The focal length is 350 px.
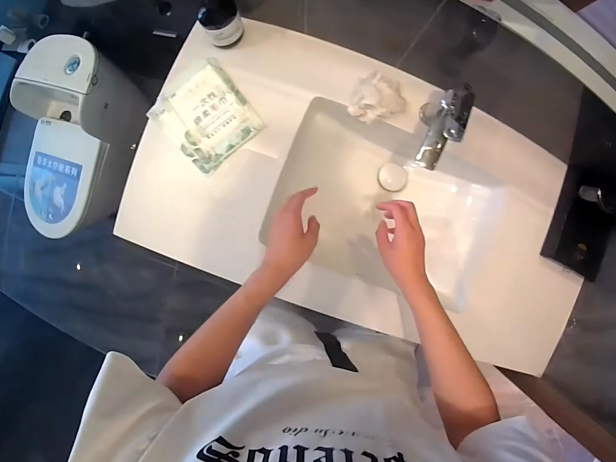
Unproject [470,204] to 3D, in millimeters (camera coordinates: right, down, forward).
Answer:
(374, -67, 742)

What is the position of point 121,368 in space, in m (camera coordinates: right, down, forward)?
(-0.214, 0.145, 0.327)

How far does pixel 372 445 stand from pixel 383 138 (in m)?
0.699

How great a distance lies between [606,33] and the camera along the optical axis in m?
1.354

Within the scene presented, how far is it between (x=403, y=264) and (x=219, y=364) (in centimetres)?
31.6

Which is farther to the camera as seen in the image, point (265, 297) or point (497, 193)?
point (497, 193)

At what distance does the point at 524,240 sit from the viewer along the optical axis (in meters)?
0.704

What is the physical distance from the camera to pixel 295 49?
25.39 inches

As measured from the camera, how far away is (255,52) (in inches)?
25.63

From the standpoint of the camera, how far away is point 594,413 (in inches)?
19.40

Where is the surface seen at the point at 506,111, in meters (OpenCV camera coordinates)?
(0.422, -0.274, 0.639)

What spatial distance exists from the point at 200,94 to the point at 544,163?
2.595 ft

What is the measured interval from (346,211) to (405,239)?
0.276m

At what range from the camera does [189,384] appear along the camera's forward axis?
0.386 m

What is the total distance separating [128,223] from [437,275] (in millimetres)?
694

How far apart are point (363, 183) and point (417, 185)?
0.130m

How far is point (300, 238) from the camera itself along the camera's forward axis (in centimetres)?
53.6

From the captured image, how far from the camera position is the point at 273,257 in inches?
20.10

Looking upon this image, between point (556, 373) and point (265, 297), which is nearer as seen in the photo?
point (265, 297)

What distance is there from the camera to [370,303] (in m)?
0.697
